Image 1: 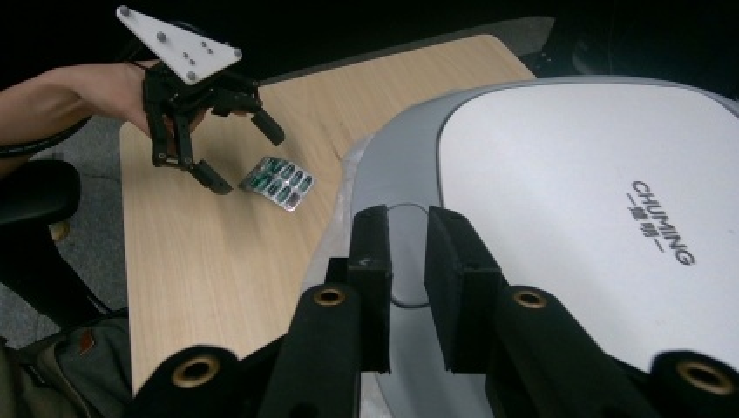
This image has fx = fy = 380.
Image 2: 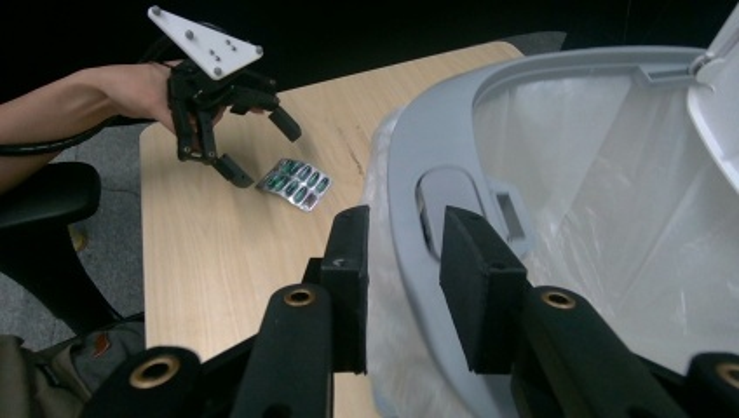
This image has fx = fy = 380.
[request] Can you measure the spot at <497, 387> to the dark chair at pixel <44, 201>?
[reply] 19.6 inches
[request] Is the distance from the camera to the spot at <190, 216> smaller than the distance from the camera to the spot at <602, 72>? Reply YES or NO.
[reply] NO
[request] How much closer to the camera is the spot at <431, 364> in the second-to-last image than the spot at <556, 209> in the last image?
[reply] 5.8 inches
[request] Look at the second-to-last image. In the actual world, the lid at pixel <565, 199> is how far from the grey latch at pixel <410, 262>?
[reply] 2.7 inches
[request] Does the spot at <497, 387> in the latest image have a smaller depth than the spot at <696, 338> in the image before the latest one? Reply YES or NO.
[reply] YES
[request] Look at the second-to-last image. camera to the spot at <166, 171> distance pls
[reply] 18.7 inches
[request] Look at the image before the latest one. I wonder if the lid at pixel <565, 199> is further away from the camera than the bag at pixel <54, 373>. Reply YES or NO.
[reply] NO
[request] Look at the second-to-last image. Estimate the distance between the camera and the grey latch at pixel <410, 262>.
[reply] 5.1 inches
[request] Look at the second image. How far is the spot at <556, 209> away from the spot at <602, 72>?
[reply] 3.6 inches
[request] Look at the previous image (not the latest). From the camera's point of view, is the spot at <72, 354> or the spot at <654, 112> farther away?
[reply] the spot at <72, 354>
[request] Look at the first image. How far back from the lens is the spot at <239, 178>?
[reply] 18.5 inches
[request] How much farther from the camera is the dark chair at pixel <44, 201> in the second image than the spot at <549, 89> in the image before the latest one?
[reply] 8.7 inches
